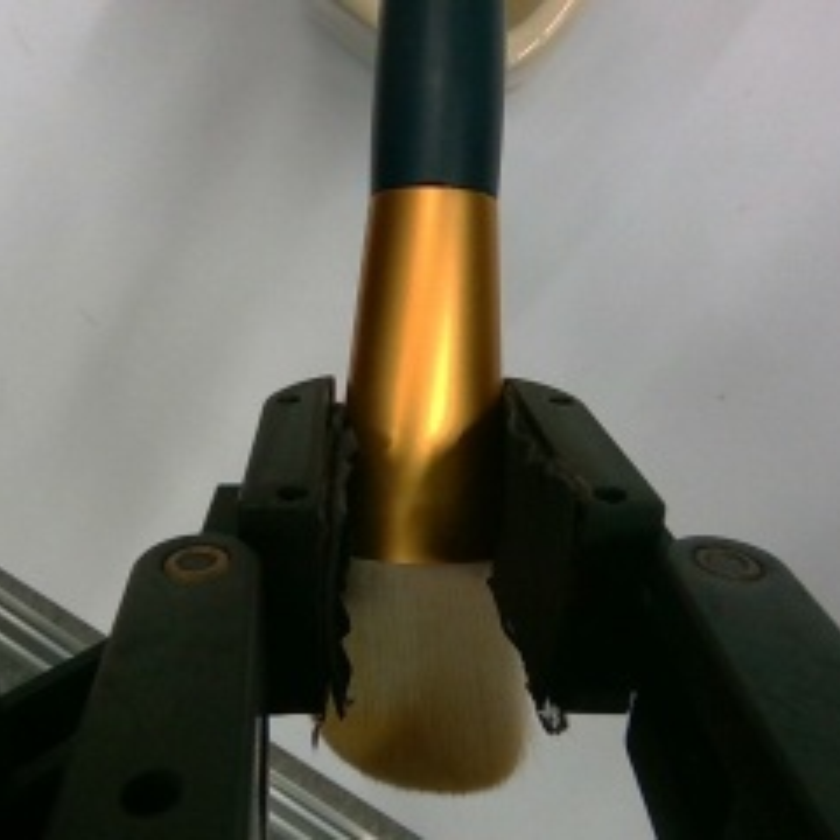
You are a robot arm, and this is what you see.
Q: Which of the makeup brush at (432, 726) or the gold ferrule at (425, 341) would a wiper moving downward from the image's top border reach sooner?
A: the gold ferrule
Q: Which of the makeup brush at (432, 726) or the gold ferrule at (425, 341) survives longer if the picture is cropped upward from its bottom?
A: the gold ferrule
